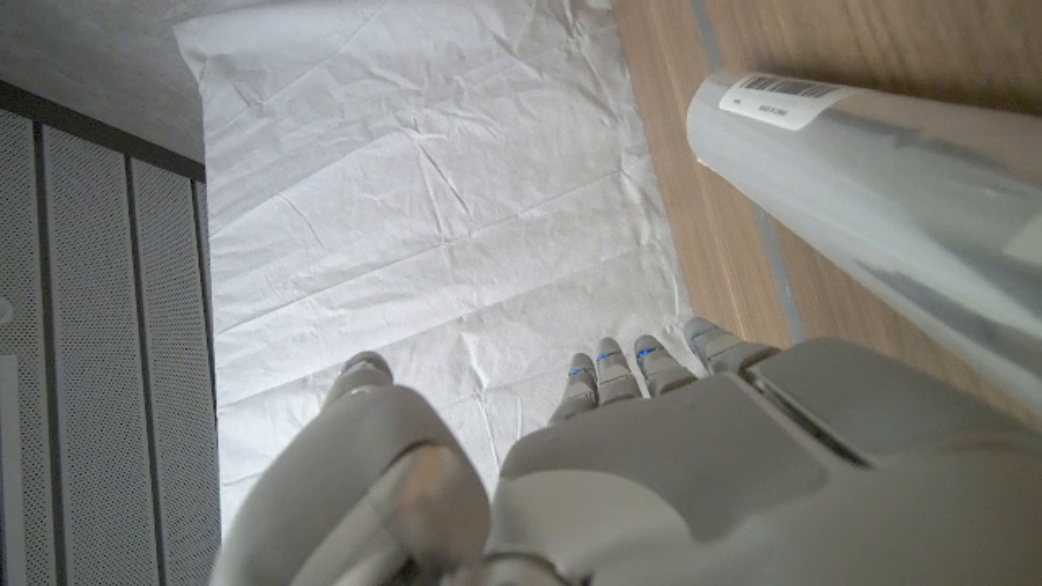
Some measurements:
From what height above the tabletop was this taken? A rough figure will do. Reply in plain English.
The lens's height over the tabletop is 115 mm.
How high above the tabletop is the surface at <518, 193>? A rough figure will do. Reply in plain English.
Relative to the tabletop, the height of the surface at <518, 193> is 200 mm.
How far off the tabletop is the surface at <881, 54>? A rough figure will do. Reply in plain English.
Relative to the tabletop, the height of the surface at <881, 54> is 0 mm.
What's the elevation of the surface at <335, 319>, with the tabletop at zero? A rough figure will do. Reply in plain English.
The surface at <335, 319> is 551 mm above the tabletop.
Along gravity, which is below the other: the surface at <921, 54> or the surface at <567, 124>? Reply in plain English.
The one that's lower is the surface at <921, 54>.
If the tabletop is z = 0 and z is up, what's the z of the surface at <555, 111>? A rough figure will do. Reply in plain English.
The surface at <555, 111> is 118 mm above the tabletop.
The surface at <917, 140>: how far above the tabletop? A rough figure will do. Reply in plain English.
The surface at <917, 140> is 28 mm above the tabletop.
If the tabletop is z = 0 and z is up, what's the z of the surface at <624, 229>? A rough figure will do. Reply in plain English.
Relative to the tabletop, the height of the surface at <624, 229> is 60 mm.
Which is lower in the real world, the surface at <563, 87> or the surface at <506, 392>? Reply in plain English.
Of the surface at <563, 87> and the surface at <506, 392>, the surface at <563, 87> is lower.
